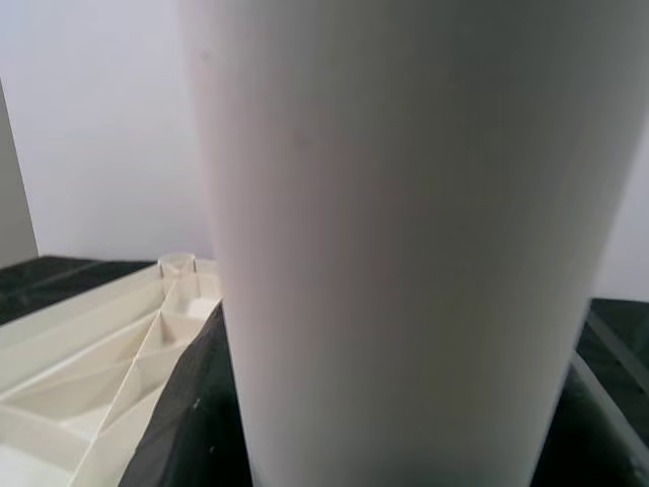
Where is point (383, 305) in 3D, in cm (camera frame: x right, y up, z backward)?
(0.7, -0.7, -4.6)

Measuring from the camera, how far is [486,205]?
41mm

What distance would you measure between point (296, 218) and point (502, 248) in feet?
0.07

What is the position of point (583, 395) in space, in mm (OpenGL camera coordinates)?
(40, -24, -63)

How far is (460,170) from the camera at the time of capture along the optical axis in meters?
0.04

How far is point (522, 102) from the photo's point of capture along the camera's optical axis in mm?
38

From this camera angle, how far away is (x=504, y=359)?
5.1cm

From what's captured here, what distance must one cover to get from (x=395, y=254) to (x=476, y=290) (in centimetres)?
1.0

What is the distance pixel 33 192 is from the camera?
2.419 ft

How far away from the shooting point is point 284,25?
3.7 centimetres

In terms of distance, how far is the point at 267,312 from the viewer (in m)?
0.05

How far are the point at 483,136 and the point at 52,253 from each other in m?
0.90

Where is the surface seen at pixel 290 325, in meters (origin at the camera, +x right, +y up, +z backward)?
(-0.004, -0.010, -0.049)

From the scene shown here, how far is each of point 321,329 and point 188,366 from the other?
0.03m

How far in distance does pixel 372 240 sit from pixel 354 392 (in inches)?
0.83

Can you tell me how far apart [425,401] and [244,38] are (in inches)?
1.82

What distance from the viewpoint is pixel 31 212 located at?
0.75 metres

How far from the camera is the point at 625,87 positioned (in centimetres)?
4.1
